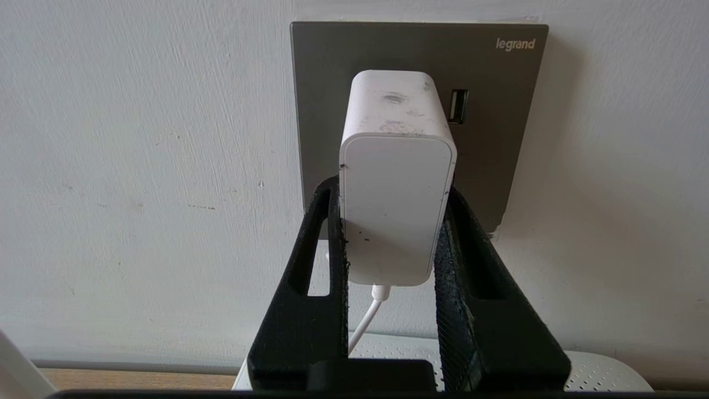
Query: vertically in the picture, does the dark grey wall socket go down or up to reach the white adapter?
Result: down
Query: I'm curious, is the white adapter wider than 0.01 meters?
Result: Yep
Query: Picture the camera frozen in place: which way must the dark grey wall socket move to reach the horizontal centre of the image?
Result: left
